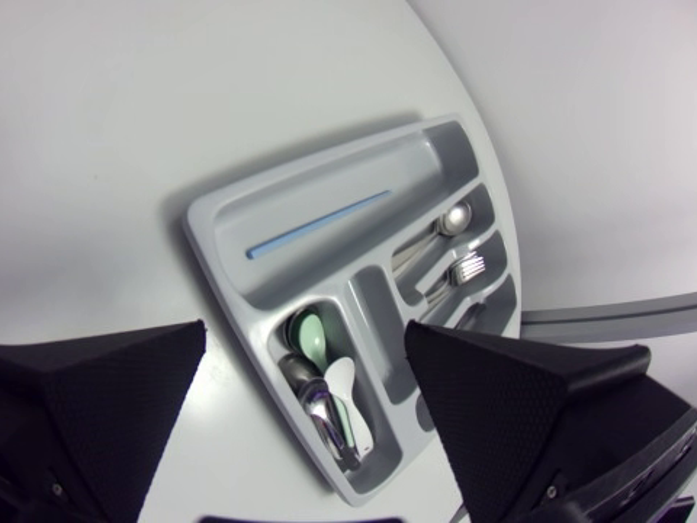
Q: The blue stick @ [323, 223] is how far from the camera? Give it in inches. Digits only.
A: 10.9
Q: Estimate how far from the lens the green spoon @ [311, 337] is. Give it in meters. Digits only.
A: 0.237
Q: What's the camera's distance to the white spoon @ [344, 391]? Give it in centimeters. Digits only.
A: 24.9
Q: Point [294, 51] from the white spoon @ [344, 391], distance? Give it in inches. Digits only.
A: 12.6
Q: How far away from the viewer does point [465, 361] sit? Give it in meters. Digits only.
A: 0.072
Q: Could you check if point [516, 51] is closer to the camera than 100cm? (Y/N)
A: Y.
